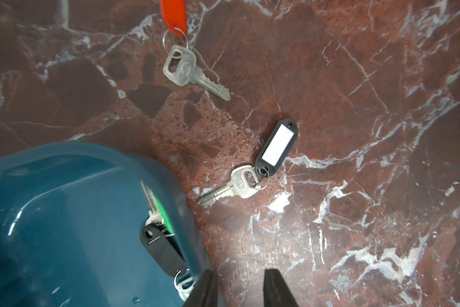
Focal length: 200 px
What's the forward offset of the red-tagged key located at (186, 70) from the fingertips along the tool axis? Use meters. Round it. 0.10 m.
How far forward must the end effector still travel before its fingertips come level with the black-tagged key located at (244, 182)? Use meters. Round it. 0.08 m.
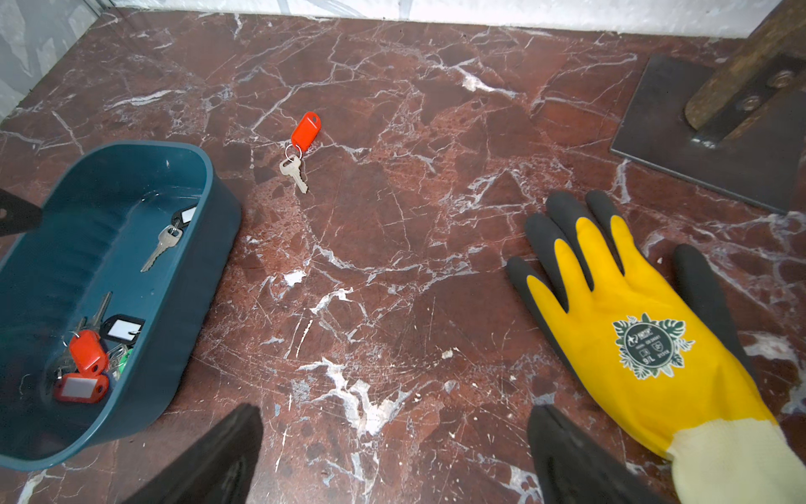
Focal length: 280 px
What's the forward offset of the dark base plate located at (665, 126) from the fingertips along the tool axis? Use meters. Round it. 0.25 m.
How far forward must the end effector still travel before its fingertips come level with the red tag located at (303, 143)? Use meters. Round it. 0.28 m.
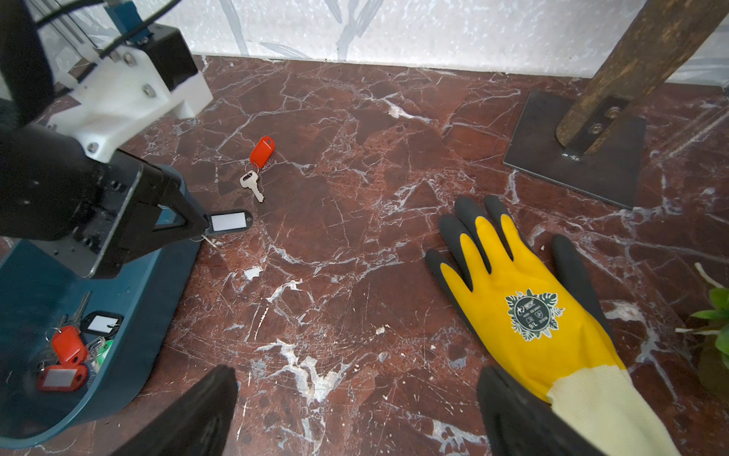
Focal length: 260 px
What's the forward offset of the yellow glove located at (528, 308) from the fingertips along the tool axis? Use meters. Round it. 0.12 m.
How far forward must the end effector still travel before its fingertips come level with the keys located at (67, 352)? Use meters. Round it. 0.12 m.
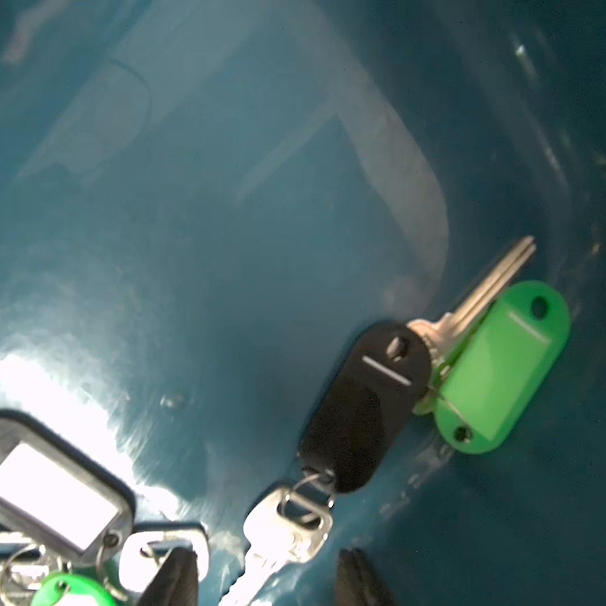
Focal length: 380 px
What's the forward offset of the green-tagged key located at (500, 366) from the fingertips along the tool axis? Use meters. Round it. 0.03 m.
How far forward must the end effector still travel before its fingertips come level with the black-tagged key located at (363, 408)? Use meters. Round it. 0.02 m.
